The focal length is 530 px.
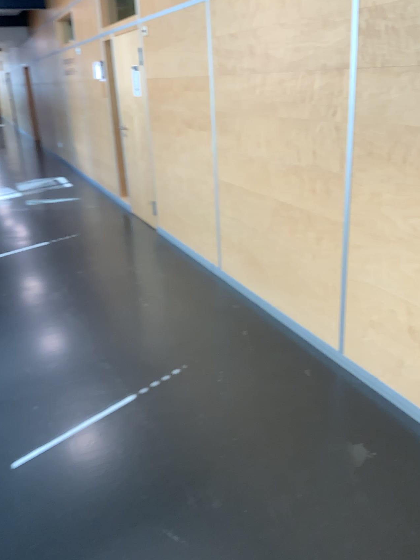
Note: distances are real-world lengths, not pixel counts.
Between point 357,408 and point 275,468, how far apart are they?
1.95 feet

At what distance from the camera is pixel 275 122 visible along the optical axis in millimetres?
3059

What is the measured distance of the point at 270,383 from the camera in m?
2.85

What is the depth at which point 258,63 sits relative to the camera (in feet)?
10.2

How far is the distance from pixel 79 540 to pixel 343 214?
183cm

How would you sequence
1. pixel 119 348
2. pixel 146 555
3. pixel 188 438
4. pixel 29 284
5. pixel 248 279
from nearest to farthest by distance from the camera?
pixel 146 555
pixel 188 438
pixel 119 348
pixel 248 279
pixel 29 284

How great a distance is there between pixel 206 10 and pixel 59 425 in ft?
9.31

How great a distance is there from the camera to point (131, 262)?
4775mm

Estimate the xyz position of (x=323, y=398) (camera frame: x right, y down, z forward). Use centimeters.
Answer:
(57, 60, 270)

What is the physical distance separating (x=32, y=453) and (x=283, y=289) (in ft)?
5.70

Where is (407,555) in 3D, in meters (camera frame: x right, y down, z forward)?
(0.67, 0.93, 1.82)

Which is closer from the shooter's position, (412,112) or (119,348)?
(412,112)

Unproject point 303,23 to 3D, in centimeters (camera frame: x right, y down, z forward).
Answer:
(47, -129, 267)

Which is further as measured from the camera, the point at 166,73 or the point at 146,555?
the point at 166,73

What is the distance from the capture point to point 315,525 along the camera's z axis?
1.95 meters

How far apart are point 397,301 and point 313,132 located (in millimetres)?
978

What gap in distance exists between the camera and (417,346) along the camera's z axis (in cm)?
236

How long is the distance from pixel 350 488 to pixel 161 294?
2.27 metres

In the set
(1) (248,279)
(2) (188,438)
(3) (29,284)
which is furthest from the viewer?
(3) (29,284)

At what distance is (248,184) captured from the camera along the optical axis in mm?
3505

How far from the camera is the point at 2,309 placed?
3.91 metres

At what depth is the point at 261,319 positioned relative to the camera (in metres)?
3.62

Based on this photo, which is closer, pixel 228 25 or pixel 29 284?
pixel 228 25
